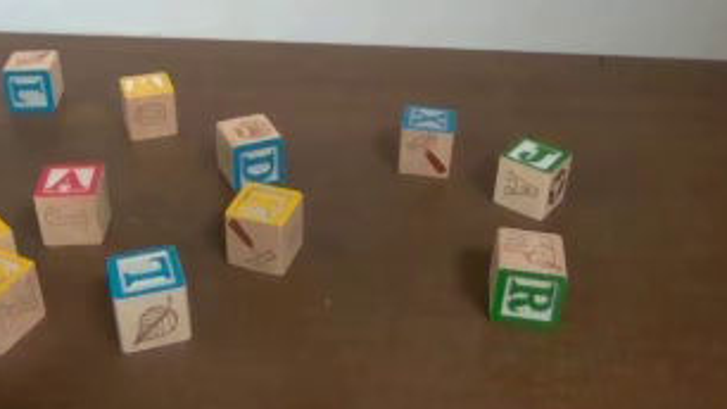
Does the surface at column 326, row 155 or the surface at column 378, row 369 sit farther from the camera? The surface at column 326, row 155
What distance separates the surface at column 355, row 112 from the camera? 20.6 inches
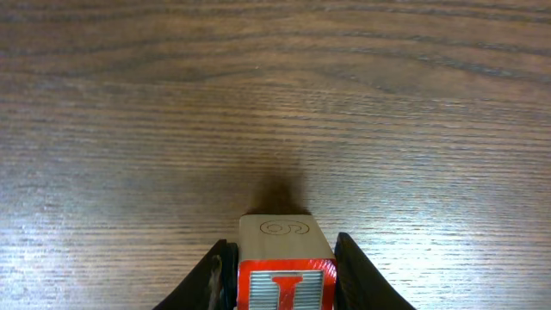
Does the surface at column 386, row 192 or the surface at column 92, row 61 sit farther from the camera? The surface at column 386, row 192
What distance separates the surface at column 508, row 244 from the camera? 5.0 inches
